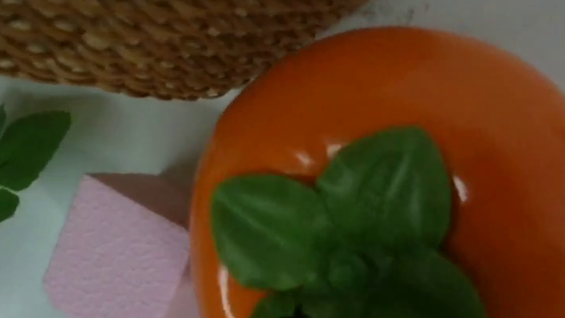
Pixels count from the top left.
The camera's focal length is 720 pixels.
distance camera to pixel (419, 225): 0.113 m
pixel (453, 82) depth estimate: 0.119 m
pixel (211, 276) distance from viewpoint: 0.133 m
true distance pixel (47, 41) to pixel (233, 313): 0.058 m
